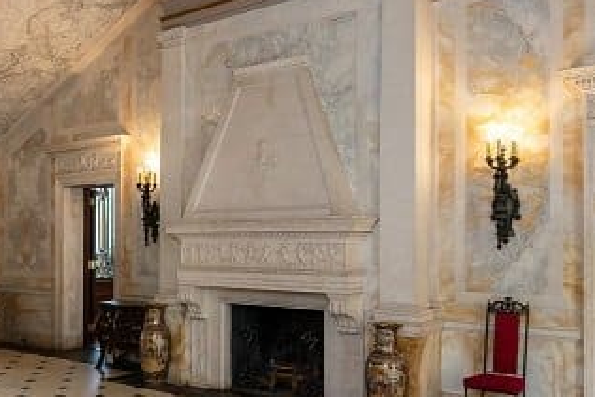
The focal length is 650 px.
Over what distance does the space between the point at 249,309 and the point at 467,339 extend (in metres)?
2.25

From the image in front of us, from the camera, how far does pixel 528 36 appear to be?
6.05 metres

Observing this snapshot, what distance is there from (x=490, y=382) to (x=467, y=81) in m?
2.63

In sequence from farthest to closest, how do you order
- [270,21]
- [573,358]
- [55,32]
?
[55,32]
[270,21]
[573,358]

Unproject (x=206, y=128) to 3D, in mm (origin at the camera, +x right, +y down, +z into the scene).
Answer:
(-1030, -752, 7121)

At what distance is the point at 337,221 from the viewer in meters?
6.04

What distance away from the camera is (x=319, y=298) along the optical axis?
6.34m

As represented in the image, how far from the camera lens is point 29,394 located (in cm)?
622

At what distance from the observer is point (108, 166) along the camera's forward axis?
8.44 metres

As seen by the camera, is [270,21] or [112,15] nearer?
[270,21]

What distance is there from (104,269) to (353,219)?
6.92 m

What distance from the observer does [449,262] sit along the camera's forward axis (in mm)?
6223

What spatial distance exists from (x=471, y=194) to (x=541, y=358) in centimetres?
150

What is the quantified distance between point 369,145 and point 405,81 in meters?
0.62

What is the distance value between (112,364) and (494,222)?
4.80 metres

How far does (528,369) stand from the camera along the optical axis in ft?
19.2

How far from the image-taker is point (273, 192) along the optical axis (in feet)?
21.2

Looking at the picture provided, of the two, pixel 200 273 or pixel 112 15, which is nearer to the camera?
pixel 200 273

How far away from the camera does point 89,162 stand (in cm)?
861

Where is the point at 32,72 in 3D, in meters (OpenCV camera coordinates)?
(-3.58, -1.70, 8.43)

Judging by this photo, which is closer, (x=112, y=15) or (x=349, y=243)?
(x=349, y=243)

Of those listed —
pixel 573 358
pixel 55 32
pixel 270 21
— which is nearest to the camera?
pixel 573 358

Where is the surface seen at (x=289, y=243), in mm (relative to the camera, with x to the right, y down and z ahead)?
(-117, 442, 6309)
